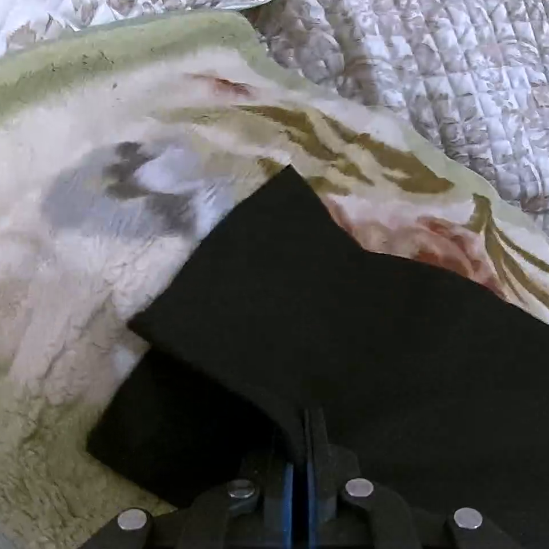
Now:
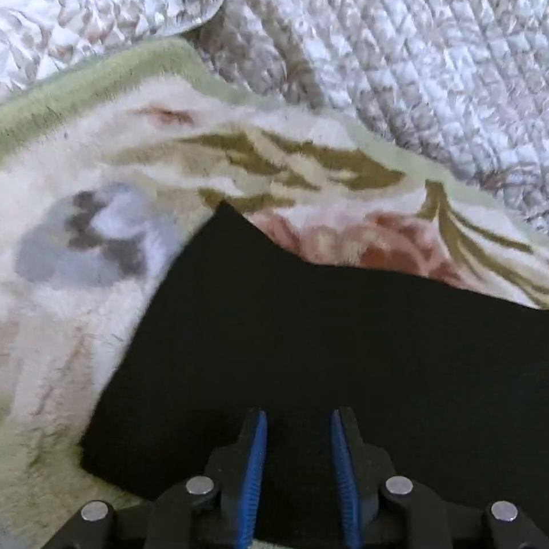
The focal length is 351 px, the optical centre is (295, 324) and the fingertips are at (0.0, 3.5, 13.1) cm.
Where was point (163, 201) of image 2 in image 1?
[218, 163]
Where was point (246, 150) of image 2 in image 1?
[306, 130]
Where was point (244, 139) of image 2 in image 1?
[305, 118]
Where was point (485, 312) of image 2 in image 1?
[530, 331]
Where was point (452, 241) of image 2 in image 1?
[496, 258]
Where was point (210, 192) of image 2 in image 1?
[270, 162]
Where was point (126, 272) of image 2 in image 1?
[172, 227]
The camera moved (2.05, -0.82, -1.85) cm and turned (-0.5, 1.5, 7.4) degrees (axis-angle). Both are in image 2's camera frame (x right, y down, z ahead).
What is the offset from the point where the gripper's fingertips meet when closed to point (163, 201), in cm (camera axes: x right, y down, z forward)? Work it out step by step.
Same point in image 1: (218, 163)
Lens distortion: large, but it mostly cancels out here
Corrected for the turn = (218, 163) rotated by (0.5, -1.5, -7.4) degrees = (187, 170)
Shift in y = 170 - 201 = -31 px
Pixels from centre = 170 - 324 = -154 px
Depth = (focal length * move down - pixels from centre * move ahead) / shift = (351 * (-0.82) - (-154) * (-1.85)) / (-31) = (-287.82 - 284.9) / (-31) = -572.72 / (-31) = 18.5 cm
Right of the camera ≈ -7.7 cm
Down from the camera ≈ -7.2 cm
Offset = (right, down, depth) - fingertips = (-7.7, -7.2, 18.5) - (0.0, 3.5, 13.1) = (-7.7, -10.7, 5.4) cm
If I closed now, would that point be between the fingertips? no
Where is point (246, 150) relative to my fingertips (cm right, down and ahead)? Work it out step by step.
Same point in image 1: (306, 130)
Lens distortion: too large to triangulate
Depth by eye ≈ 23.3 cm
Right of the camera ≈ -3.6 cm
Down from the camera ≈ -12.7 cm
Offset = (right, down, depth) - fingertips = (-3.6, -12.7, 23.3) - (0.0, 3.5, 13.1) = (-3.6, -16.2, 10.2) cm
If I closed now, would that point be between the fingertips? no
